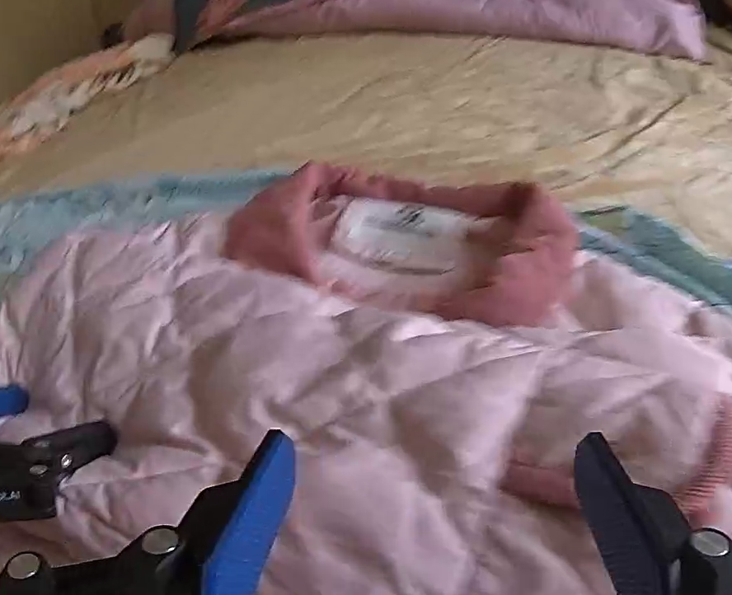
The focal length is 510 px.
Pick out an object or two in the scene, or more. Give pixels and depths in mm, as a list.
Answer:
- beige bedsheet [439,119]: 561 mm
- ribbed cuff [710,457]: 149 mm
- jacket [406,400]: 189 mm
- orange patterned cloth [60,95]: 845 mm

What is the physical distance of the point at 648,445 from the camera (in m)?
0.158

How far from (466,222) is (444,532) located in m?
0.233

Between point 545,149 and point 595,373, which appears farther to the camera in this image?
point 545,149

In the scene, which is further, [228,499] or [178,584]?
[228,499]

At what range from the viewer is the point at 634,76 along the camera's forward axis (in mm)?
672

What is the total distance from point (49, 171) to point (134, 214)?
317 mm

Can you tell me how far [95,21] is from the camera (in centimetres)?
209.3

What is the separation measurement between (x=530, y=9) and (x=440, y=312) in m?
0.828

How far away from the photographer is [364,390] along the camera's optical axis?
0.193 meters

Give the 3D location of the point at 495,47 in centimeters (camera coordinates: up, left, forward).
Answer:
(44.9, -21.8, 80.2)

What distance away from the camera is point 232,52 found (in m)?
0.972

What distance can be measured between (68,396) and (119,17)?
256.9 centimetres

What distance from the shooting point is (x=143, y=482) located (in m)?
0.170

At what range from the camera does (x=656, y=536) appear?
0.069 m

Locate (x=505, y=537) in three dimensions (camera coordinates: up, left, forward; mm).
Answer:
(-84, -47, 157)

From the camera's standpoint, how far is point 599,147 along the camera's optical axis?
0.487 m

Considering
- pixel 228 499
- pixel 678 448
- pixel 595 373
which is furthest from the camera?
pixel 595 373
